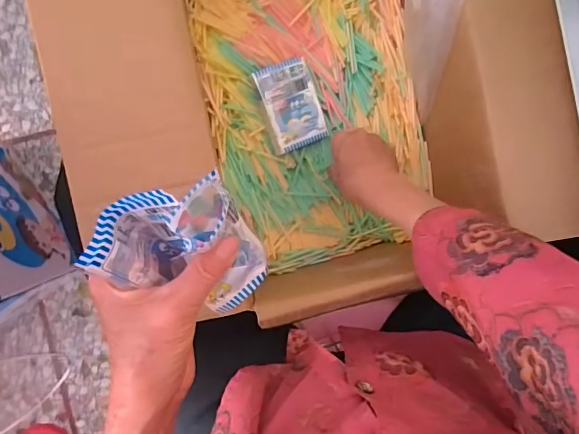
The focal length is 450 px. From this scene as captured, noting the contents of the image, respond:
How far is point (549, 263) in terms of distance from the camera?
0.987 feet

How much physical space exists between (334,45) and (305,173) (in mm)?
168

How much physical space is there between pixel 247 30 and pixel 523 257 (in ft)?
1.340

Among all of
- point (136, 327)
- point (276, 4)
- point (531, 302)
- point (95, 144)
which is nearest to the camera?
point (136, 327)

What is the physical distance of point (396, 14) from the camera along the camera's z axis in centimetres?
54.1

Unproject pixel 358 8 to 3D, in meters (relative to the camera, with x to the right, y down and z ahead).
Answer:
(0.085, -0.259, 0.554)

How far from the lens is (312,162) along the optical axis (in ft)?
1.937

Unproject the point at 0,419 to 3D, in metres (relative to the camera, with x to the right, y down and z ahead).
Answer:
(-0.638, 0.448, 0.970)

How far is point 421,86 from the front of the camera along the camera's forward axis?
0.529 m

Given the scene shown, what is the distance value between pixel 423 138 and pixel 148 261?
0.414 m

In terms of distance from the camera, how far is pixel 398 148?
58.7 centimetres

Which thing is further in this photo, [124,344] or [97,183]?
[97,183]

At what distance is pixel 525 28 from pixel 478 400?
0.334 metres

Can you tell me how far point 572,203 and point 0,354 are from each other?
3.654ft

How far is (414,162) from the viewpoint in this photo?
1.902 ft

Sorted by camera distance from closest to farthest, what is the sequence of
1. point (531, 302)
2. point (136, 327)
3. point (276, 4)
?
1. point (136, 327)
2. point (531, 302)
3. point (276, 4)

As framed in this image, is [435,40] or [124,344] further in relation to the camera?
[435,40]

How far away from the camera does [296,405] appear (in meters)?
0.391

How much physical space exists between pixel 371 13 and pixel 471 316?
393 millimetres

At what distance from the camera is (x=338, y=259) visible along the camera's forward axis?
588 millimetres

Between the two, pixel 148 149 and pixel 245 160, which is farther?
pixel 245 160

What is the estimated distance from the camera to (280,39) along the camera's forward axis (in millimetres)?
568

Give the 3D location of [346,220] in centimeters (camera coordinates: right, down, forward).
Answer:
(7.7, 0.4, 60.6)
